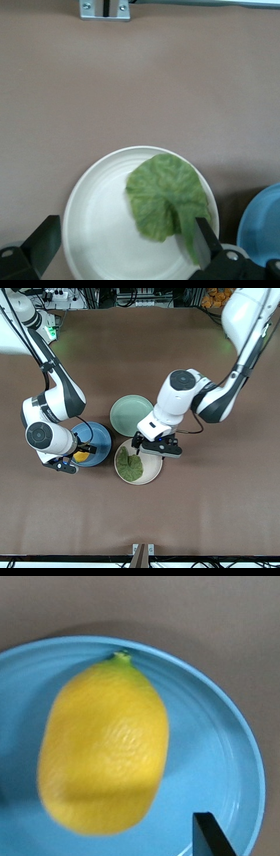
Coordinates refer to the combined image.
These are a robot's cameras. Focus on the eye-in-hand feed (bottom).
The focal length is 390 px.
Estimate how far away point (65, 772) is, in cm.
16.7
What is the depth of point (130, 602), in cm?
20.4
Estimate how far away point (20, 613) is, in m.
0.21
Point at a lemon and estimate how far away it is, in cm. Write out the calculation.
Location: (104, 743)
Edge pixels: (83, 834), (129, 655)
Size in pixels = √((129 − 83)² + (834 − 655)²) = 185 px
True size ≈ 8.6 cm
Distance from the camera = focal length × true size ÷ size in pixels = 390 × 8.6 ÷ 185 = 18.1 cm
